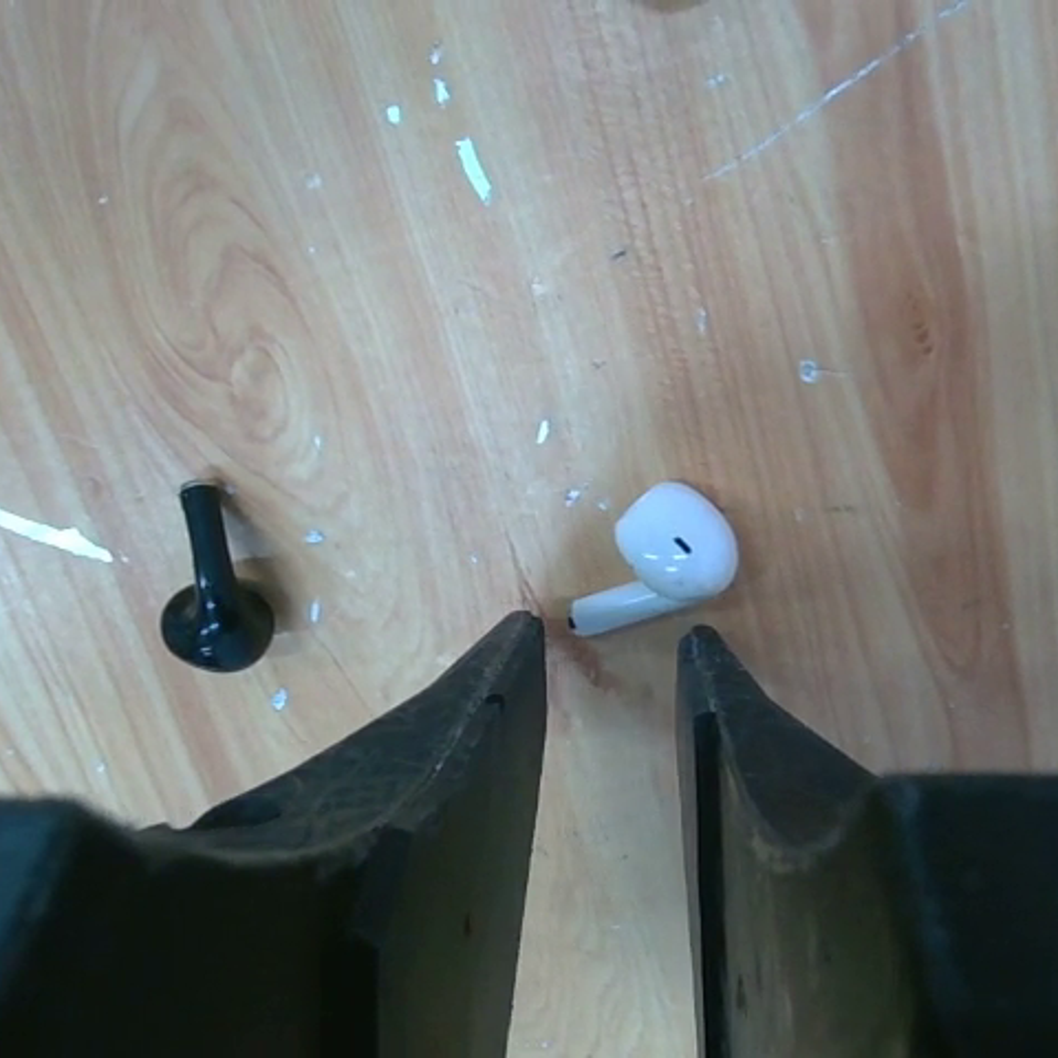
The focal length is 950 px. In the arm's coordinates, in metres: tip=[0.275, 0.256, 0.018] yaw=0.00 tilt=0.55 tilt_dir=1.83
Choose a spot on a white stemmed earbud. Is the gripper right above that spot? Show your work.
White stemmed earbud: at (677, 545)
Going straight down, the gripper lands at: (609, 634)
Gap right in the image ~ 0.012 m
Gap up in the image ~ 0.018 m
Image right, in the arm's axes = (cos(yaw), sin(yaw)) = (cos(0.00), sin(0.00)) = (1.000, 0.000)
Image up, in the arm's axes = (-sin(yaw), cos(yaw)) = (0.000, 1.000)
Move = gap right * image right + gap up * image up = 0.012 * (1.000, 0.000) + 0.018 * (0.000, 1.000) = (0.012, 0.018) m
New position = tip + move = (0.275, 0.256) + (0.012, 0.018) = (0.287, 0.274) m
Length of the move = sqrt(0.012**2 + 0.018**2) = 0.022 m
Lined up (within 0.02 m)? 0.022 >= 0.02, so no
